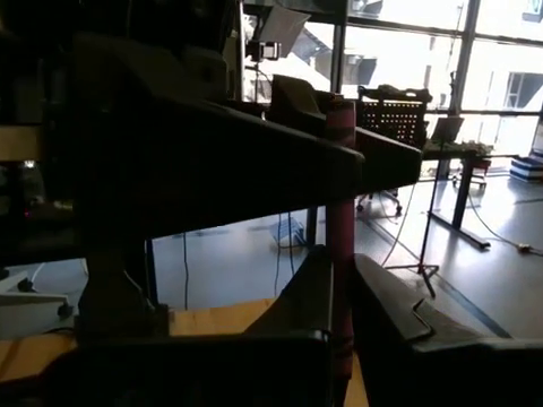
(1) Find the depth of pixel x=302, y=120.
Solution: 14.2 cm.
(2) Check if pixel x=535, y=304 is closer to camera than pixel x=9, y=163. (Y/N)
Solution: N.
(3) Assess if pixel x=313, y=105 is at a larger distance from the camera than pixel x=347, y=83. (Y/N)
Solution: N.
